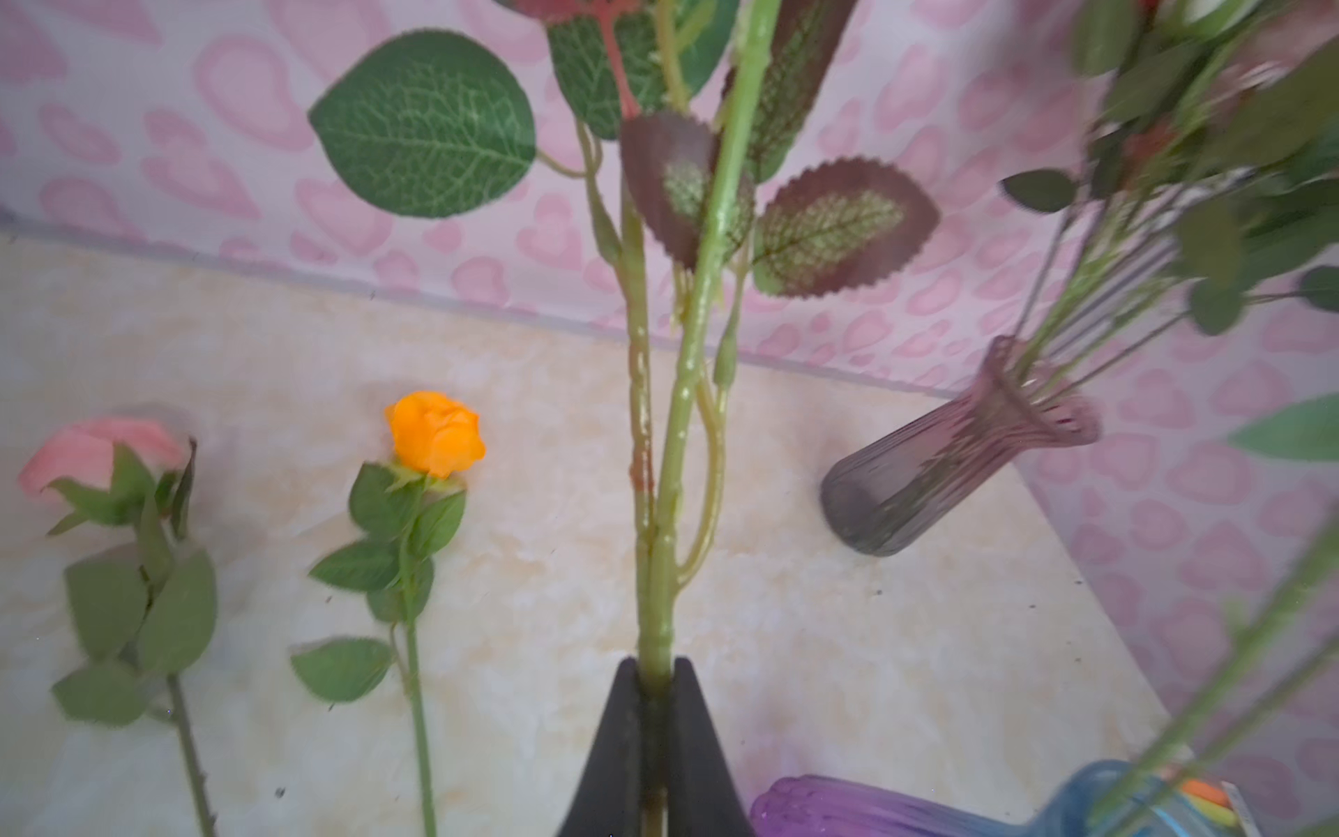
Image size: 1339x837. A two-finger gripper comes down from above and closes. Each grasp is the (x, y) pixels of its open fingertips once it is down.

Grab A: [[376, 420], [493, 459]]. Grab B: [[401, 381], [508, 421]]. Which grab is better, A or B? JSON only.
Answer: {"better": "A", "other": "misses"}

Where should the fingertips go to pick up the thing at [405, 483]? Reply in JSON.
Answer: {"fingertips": [[374, 423], [490, 466]]}

